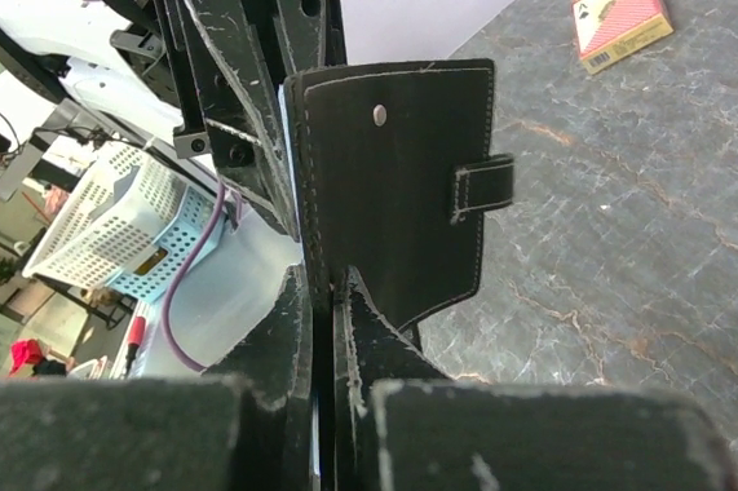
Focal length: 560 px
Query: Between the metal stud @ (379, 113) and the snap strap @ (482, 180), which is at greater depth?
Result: The snap strap.
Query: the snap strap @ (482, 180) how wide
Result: Approx. 1.4 centimetres.
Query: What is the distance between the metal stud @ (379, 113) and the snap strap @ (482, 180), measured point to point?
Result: Approx. 4.2 centimetres.
